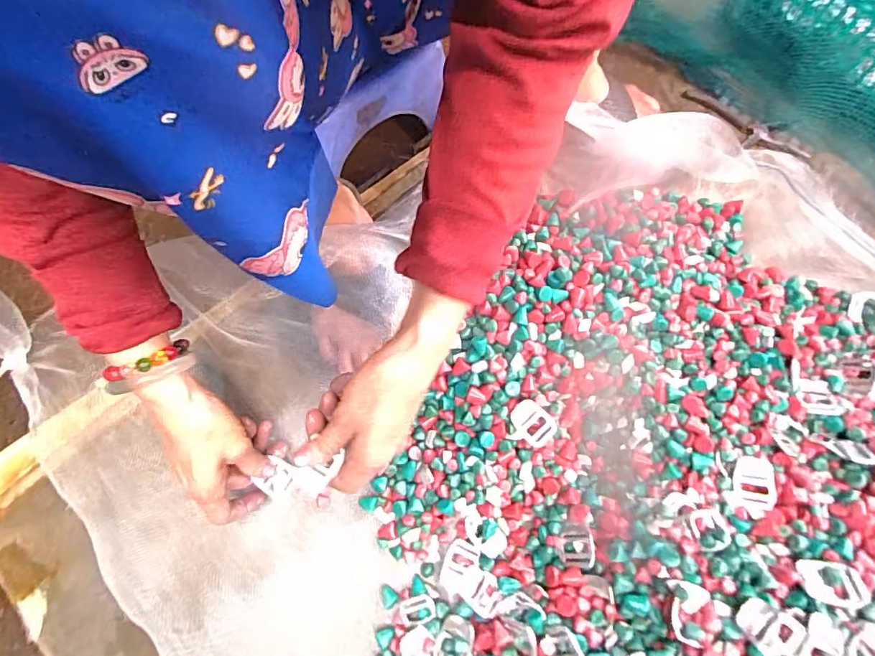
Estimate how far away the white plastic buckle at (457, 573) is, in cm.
38.6
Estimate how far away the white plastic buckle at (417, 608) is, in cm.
37.6
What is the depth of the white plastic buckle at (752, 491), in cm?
37.4
